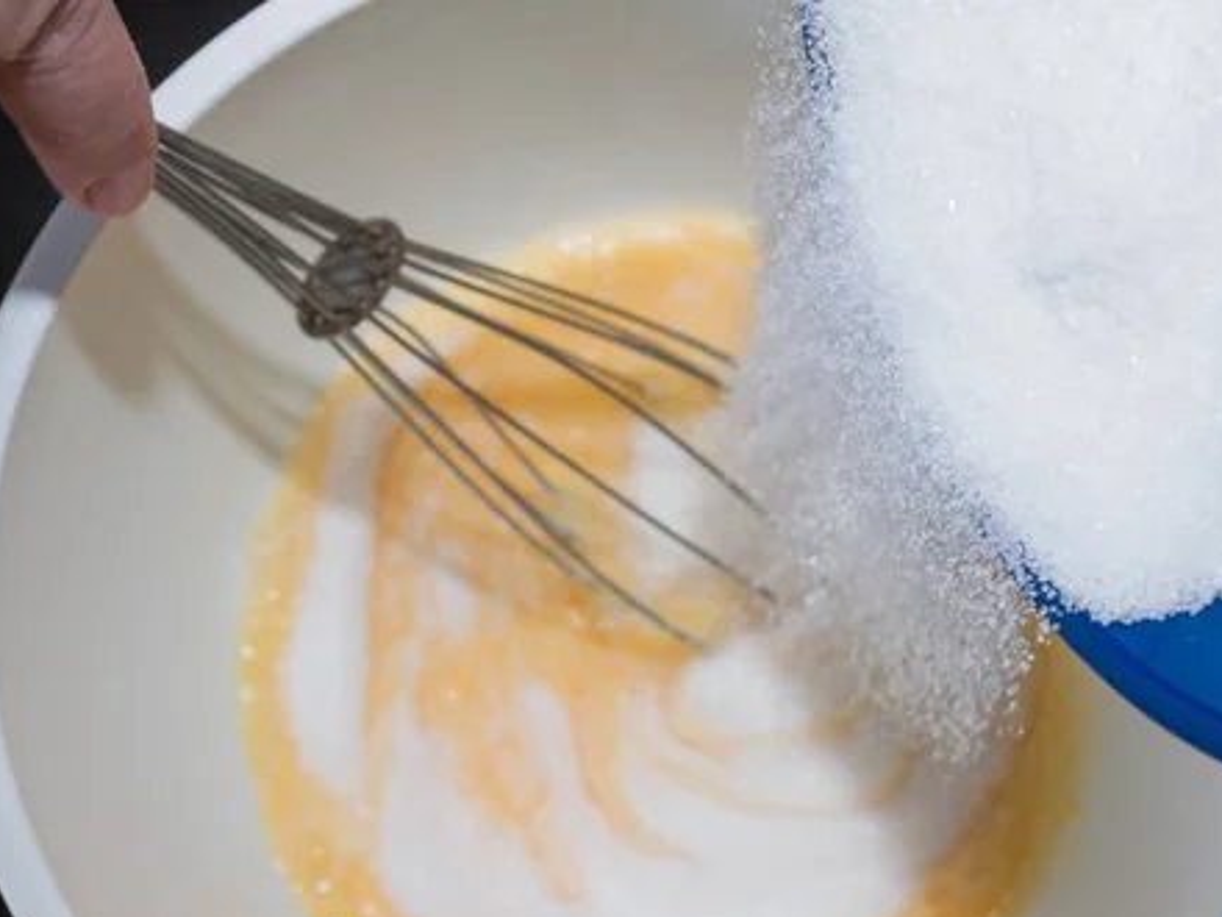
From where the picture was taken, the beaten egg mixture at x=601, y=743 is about 43.4 centimeters away.
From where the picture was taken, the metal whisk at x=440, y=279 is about 43.0 centimeters away.
